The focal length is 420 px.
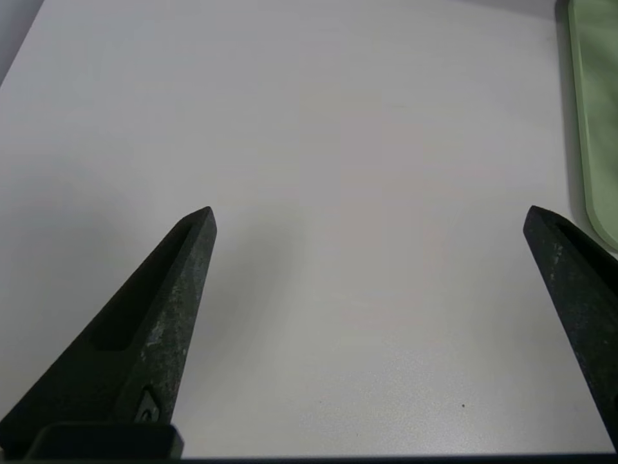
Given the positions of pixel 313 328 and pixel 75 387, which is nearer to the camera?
pixel 75 387

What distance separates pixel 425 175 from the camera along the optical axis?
0.301 metres

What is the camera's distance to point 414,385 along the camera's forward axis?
0.826ft

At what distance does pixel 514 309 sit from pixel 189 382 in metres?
0.212

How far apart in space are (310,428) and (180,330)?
175 millimetres

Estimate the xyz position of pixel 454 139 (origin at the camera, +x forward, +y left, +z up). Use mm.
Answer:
(314, -113, 71)

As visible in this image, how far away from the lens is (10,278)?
256mm

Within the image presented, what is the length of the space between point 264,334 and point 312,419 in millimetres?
57

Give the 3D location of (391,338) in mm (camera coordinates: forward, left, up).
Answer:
(261, -53, -67)

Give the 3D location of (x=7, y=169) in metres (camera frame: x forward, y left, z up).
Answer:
(0.279, 0.194, 0.040)

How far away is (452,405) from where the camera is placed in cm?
25.0

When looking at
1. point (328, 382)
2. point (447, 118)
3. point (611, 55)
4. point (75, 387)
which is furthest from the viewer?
point (611, 55)

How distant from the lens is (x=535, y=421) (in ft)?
0.818

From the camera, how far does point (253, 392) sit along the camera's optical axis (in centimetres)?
24.4

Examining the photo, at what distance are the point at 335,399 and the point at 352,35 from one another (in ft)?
0.916

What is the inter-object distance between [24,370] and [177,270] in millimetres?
207

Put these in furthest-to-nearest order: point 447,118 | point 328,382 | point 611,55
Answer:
1. point 611,55
2. point 447,118
3. point 328,382

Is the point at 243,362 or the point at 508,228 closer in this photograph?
the point at 243,362

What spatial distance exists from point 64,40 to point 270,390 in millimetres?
292

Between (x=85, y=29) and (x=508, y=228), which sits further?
(x=85, y=29)

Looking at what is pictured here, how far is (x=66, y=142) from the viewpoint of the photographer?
0.947 feet

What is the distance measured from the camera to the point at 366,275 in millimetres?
273

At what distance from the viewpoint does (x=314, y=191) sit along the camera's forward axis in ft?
0.952
